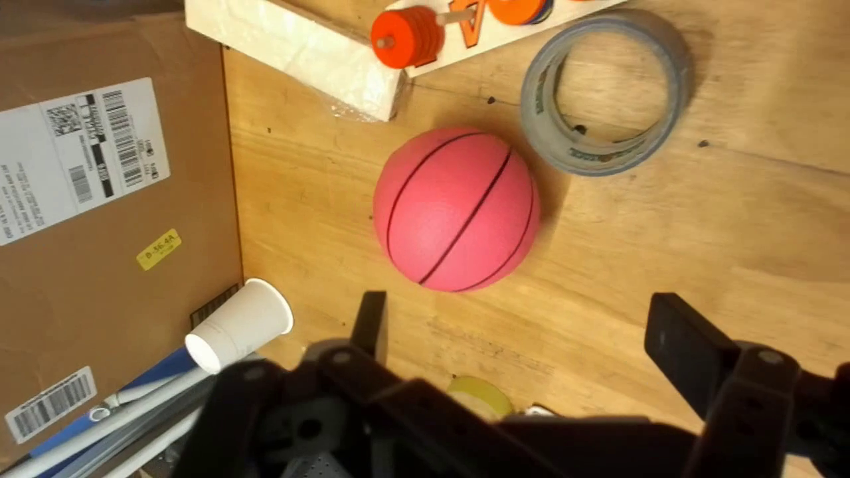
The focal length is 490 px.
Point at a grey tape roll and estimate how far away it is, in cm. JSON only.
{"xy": [588, 157], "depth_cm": 31.5}
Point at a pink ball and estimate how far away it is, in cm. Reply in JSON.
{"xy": [455, 206], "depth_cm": 30.3}
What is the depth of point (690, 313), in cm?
14.1
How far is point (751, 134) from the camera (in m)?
0.292
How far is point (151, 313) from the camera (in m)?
0.546
